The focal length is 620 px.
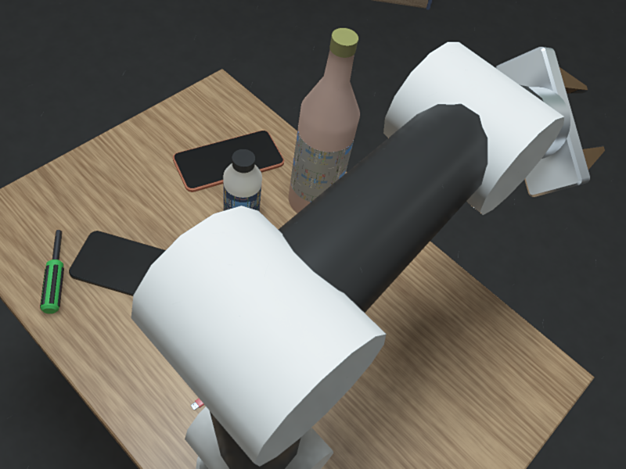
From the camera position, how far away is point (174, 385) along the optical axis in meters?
0.75

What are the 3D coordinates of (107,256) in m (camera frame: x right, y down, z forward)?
(-0.277, 0.030, 0.831)

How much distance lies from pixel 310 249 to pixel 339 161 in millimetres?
478

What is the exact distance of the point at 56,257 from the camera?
0.81m

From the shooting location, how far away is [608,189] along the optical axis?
191.8cm

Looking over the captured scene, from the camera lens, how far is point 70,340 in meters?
0.77

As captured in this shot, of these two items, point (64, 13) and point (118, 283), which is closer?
point (118, 283)

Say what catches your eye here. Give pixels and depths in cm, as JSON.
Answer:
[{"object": "phone", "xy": [218, 155], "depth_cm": 95.2}, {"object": "bottle", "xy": [242, 182], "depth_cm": 81.2}, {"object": "screwdriver", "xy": [52, 279], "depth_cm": 78.6}]

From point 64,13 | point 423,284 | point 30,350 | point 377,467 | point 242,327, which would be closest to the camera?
point 242,327

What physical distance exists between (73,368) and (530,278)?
4.261ft

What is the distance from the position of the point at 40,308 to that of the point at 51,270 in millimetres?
50

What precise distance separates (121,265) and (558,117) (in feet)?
1.91

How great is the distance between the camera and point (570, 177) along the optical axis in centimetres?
59.4

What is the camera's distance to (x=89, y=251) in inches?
32.75

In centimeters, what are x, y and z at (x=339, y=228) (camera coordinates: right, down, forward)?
(1.6, -0.4, 36.8)

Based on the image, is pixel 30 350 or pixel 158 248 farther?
pixel 30 350

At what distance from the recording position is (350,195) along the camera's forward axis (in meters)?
0.39

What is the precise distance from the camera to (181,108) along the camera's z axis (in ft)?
3.31
